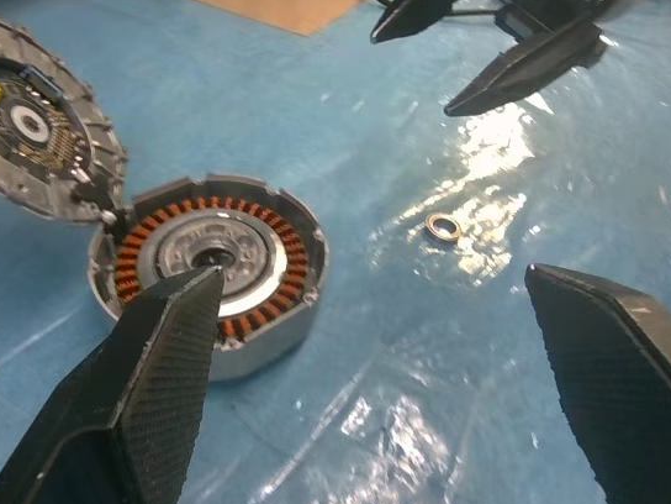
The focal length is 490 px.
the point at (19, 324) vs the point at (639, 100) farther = point at (639, 100)
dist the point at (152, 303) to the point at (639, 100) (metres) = 0.47
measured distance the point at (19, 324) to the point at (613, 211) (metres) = 0.33
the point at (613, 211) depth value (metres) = 0.30
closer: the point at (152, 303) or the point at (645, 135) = point at (152, 303)
